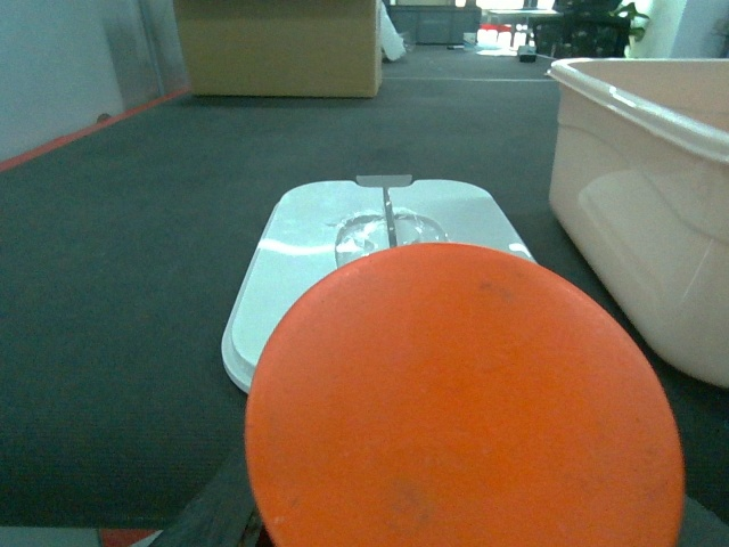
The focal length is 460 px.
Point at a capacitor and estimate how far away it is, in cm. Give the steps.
Pixel: (467, 400)
Edges: (248, 394), (664, 394)
Size in the image = 664 - 248 = 416 px
Actual size: about 6.2 cm
Distance from the camera = focal length * actual size / size in the image = 460 * 6.2 / 416 = 6.9 cm
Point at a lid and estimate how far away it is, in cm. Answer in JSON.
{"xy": [308, 245], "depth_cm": 40.0}
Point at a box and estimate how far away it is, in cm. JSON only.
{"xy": [648, 193], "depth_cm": 27.0}
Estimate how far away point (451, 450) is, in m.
0.062
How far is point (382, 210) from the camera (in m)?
0.467
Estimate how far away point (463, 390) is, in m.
0.066
